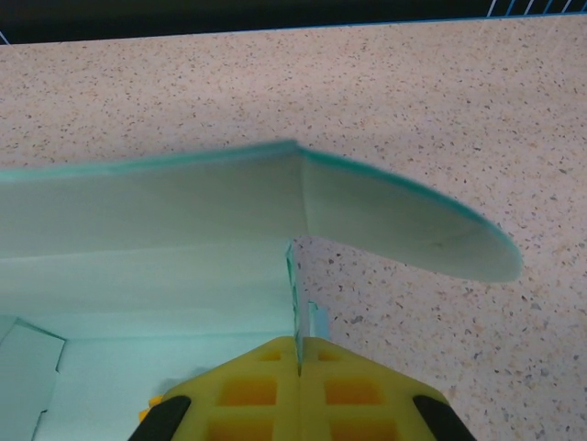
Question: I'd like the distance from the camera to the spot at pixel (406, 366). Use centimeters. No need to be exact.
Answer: About 19 cm.

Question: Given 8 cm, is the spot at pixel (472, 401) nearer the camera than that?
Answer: No.

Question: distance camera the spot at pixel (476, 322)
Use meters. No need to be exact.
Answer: About 0.20 m.

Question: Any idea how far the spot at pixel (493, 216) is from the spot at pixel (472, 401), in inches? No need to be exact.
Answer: About 5 in.

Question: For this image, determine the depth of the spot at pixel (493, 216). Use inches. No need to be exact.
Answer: About 9 in.

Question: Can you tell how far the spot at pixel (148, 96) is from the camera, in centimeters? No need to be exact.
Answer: About 31 cm.

